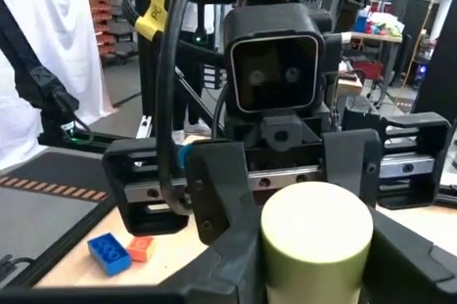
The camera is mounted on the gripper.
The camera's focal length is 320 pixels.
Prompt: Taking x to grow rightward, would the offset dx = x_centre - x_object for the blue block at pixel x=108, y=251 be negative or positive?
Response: Positive.

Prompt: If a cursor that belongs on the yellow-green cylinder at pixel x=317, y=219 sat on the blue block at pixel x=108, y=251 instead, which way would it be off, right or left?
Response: Left.

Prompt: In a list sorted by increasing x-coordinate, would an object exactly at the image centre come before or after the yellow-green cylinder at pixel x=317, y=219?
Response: Before.

